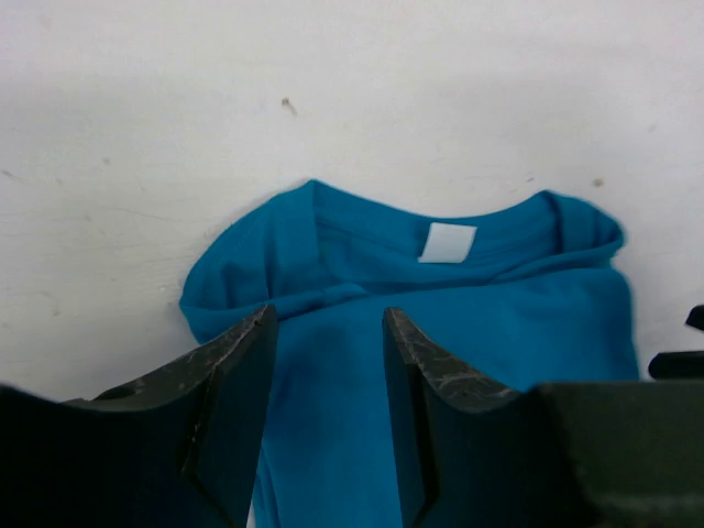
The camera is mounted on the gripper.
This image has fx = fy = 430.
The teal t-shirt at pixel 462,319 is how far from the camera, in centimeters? 20.3 cm
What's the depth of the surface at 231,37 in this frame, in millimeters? 214 mm
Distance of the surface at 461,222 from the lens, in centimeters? 23.9 cm
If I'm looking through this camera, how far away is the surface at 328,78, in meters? 0.228 m
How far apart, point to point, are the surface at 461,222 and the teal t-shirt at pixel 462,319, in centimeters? 6.2 cm
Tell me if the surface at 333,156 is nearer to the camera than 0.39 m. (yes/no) yes
